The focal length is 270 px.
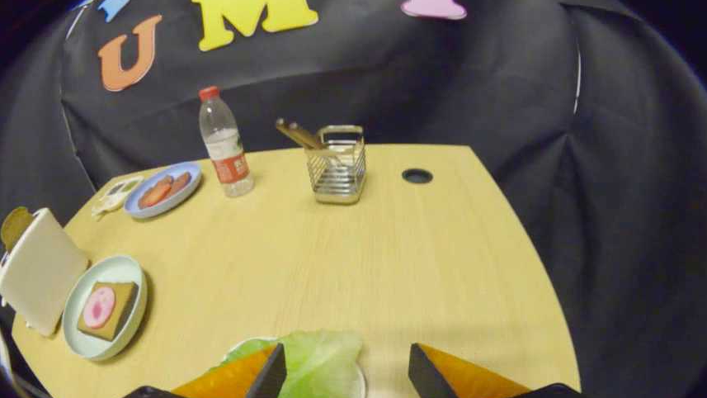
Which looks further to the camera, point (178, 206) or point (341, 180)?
point (178, 206)

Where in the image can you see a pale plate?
[78, 336]

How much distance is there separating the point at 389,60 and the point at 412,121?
20.2 centimetres

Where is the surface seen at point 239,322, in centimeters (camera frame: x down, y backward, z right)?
(14.4, -23.0, -12.0)

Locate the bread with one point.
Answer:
[120, 310]

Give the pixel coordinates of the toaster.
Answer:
(39, 270)

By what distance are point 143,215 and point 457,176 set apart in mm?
612

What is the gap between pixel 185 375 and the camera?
0.163 meters

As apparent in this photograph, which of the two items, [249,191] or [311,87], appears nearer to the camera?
[249,191]

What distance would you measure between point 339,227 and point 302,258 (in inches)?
3.06

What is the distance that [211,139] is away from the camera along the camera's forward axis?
1.256 feet

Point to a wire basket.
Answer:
(337,169)

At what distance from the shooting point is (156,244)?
0.356m

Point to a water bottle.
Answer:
(224,144)

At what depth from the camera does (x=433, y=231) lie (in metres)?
0.345

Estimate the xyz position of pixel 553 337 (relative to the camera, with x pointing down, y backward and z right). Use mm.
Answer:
(156, -180, 215)

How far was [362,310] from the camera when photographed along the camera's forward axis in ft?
0.801

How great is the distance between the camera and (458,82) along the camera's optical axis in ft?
1.940

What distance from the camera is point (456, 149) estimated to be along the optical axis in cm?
56.8

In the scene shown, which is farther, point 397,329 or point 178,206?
point 178,206

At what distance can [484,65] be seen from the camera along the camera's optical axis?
0.543 m

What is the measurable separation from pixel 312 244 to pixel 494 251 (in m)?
0.240

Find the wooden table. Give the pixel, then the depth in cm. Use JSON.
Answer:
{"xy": [342, 262], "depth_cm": 30.7}
